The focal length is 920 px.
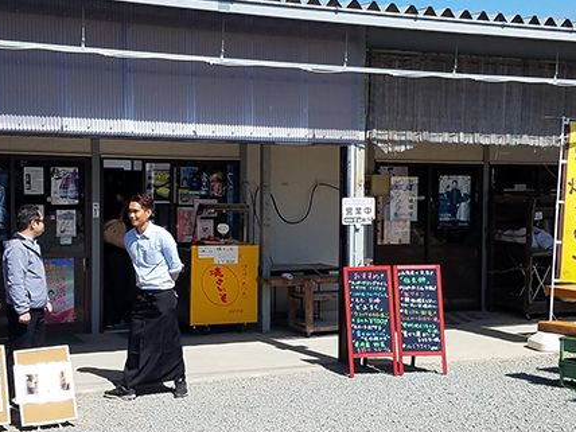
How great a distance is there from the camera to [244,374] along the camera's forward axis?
847 centimetres

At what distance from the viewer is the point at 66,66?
752cm

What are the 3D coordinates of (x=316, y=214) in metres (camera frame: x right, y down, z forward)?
(0.36, -0.02, 11.55)

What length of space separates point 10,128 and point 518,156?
7.62 m

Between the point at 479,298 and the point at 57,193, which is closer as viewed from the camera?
the point at 57,193

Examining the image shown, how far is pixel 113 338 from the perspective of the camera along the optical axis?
33.0ft

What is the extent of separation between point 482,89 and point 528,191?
3.61 meters

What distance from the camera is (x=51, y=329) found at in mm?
10055

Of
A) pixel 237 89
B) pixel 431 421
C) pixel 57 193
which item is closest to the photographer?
pixel 431 421

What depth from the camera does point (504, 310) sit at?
12649mm

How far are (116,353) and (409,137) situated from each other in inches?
144

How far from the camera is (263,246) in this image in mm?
10899

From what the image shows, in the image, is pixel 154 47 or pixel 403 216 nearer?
pixel 154 47

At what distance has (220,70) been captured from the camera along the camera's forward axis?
813 centimetres

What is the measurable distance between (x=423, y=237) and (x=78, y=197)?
4.71 m

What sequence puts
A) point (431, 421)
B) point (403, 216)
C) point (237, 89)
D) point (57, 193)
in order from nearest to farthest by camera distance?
point (431, 421)
point (237, 89)
point (57, 193)
point (403, 216)

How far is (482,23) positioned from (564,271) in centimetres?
259

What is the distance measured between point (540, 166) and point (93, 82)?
7.24m

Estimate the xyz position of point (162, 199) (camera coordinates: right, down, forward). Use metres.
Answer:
(-1.45, -0.19, 10.55)

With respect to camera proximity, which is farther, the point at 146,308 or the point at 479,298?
the point at 479,298

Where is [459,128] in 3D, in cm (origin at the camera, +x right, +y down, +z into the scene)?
(172, -88, 917)

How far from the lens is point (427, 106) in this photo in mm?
9025

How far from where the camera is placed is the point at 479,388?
26.3 ft
